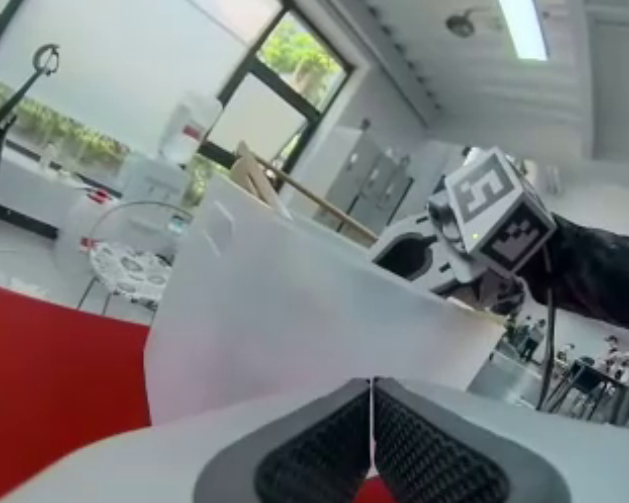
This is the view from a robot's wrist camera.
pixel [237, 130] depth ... 2724mm
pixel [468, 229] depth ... 226mm
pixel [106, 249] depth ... 1240mm
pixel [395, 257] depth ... 321mm
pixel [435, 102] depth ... 3194mm
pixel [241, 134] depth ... 2762mm
